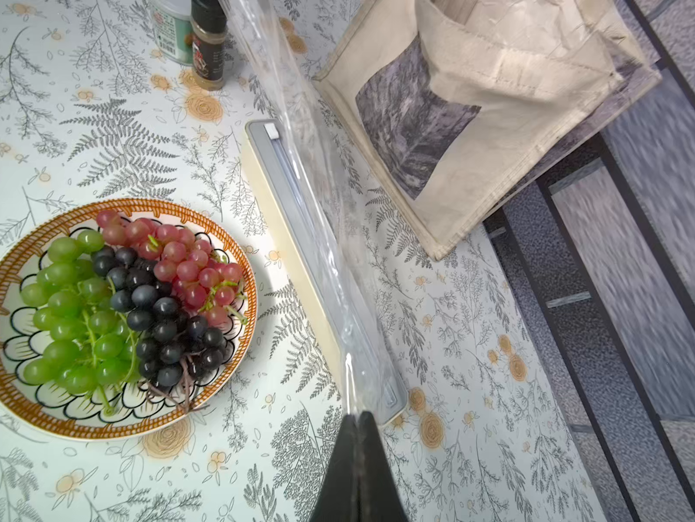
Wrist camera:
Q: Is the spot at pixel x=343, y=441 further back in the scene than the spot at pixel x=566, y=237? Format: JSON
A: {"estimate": false}
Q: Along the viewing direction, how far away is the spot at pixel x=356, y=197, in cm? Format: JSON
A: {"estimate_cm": 46.3}
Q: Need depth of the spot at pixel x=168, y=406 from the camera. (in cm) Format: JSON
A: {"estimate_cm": 26.0}
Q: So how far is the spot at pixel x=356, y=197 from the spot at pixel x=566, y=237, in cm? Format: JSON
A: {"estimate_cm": 35.8}
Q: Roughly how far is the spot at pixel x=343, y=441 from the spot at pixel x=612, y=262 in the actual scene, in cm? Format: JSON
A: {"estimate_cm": 54.2}
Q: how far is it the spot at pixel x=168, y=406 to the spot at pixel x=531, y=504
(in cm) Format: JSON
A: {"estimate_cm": 49.6}
